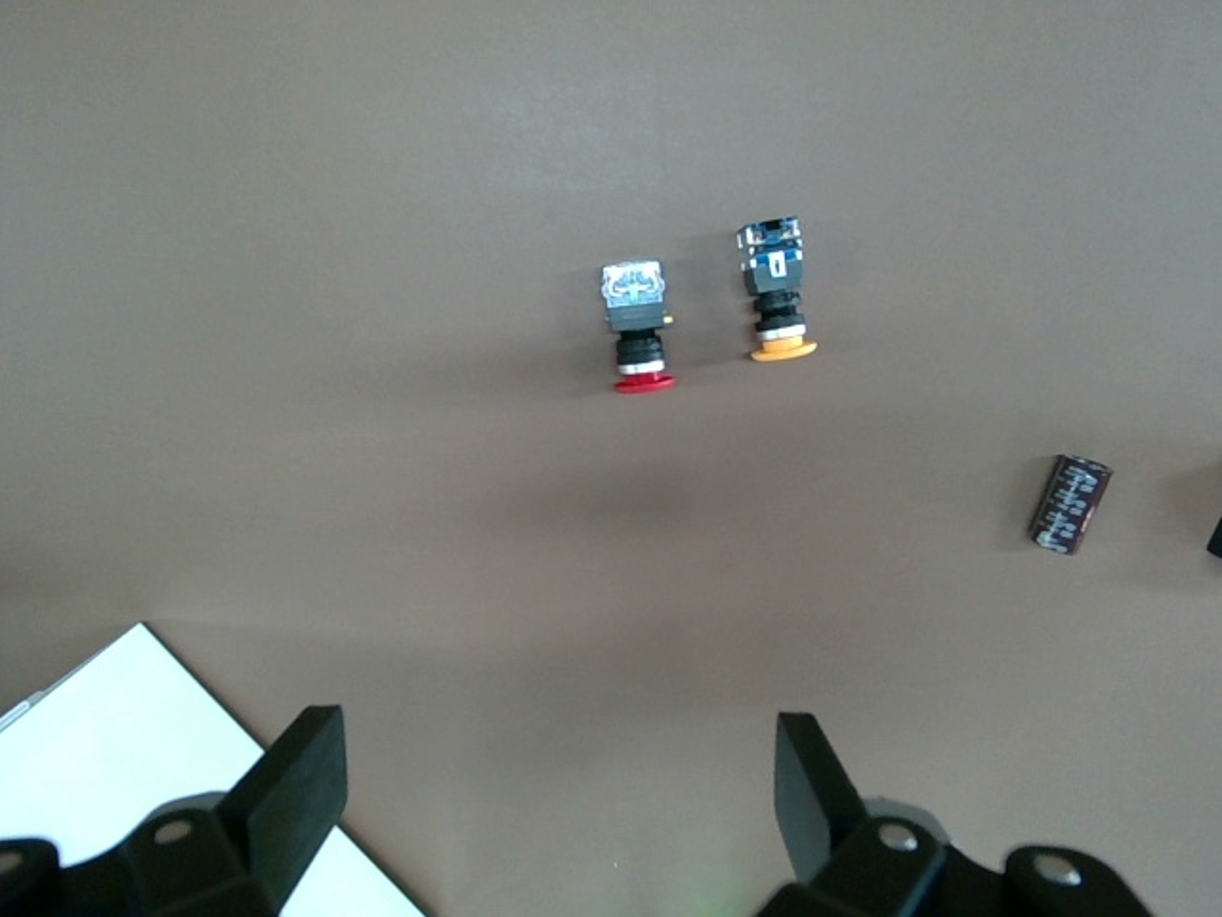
### What's the camera's distance to the small dark component at (1079, 478)? Use a full sentence.
The distance from the camera to the small dark component at (1079, 478) comes out to 47.5 centimetres.

### Okay, and how long is the small dark component at (1079, 478)? Use a full sentence.
The longest measurement of the small dark component at (1079, 478) is around 6.2 centimetres.

